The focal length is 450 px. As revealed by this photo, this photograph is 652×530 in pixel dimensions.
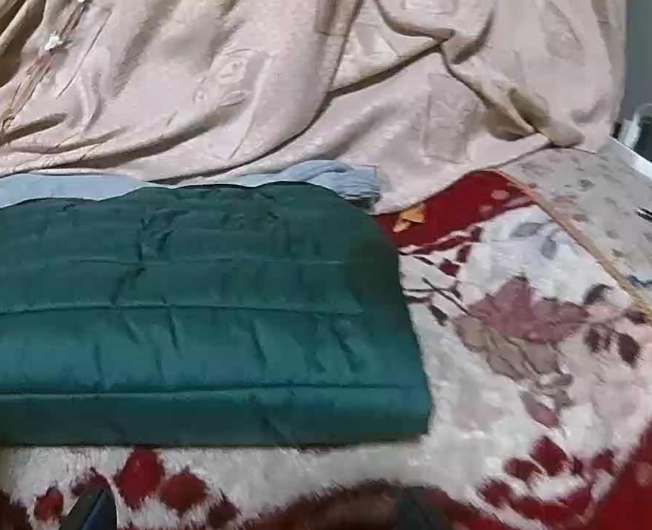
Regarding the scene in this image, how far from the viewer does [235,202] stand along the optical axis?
362mm

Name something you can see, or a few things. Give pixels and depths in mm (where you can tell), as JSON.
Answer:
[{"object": "large beige cloth", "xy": [214, 15], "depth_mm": 584}, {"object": "light blue garment", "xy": [318, 178]}]

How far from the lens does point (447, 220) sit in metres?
0.56

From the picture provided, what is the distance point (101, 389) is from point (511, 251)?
410 millimetres

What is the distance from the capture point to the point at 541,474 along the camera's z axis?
0.824 feet

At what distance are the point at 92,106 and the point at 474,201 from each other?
0.53 m

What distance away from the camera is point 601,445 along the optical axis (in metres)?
0.26

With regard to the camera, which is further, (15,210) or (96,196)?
(96,196)

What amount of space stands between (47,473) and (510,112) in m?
0.70

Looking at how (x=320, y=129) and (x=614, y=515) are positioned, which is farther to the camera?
(x=320, y=129)

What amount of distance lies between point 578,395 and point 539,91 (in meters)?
0.53

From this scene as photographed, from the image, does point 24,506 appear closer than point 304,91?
Yes

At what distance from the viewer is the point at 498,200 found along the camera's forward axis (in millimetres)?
515

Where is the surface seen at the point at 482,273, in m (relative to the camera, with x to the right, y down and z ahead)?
(0.170, 0.003, 0.473)

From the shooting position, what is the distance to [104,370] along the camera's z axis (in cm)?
19.6

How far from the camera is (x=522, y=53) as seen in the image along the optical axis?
2.089 ft

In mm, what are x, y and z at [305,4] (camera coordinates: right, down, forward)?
(-11, -366, 555)

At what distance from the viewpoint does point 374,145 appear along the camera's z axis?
60.7 cm
